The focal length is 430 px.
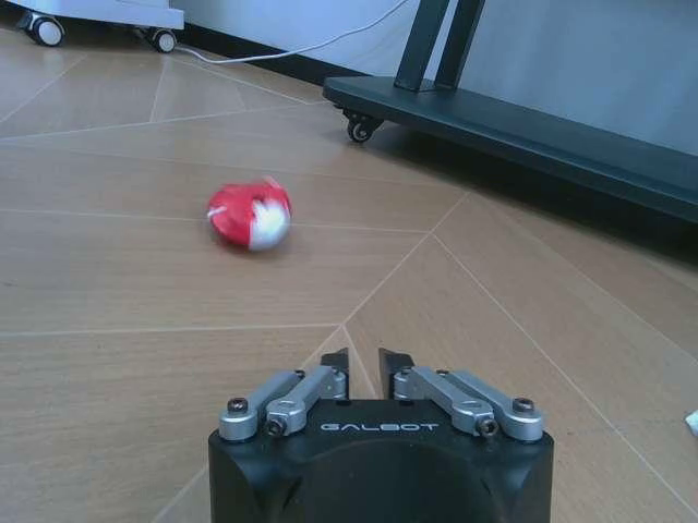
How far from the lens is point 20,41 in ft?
2.63

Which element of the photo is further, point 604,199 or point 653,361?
point 604,199

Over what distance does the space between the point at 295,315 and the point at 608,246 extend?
1.416ft

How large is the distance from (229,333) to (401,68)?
1.929ft

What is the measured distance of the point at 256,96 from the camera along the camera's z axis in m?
0.84

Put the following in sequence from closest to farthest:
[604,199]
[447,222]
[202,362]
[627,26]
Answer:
[202,362], [447,222], [604,199], [627,26]

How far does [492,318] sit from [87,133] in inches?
18.51

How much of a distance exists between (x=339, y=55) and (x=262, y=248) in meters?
0.89

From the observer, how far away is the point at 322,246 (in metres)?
0.36

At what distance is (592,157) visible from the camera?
530mm

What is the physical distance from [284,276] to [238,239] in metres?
0.05

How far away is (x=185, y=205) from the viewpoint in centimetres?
37.6

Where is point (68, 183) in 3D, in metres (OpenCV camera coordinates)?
(-0.238, -0.071, 0.366)

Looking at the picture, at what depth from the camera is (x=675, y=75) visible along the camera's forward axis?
2.561 ft

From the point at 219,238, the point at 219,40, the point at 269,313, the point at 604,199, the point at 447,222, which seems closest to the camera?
the point at 269,313

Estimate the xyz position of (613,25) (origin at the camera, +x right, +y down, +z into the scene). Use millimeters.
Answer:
(507, -452, 796)

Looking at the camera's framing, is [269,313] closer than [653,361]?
Yes

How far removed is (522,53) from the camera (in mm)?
877

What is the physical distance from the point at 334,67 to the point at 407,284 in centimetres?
89.5

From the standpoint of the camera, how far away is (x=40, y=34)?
2.612 ft

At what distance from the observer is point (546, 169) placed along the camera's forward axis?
52.0cm

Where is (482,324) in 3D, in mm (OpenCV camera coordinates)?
(102, 44, 316)

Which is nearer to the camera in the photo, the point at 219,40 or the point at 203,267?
the point at 203,267
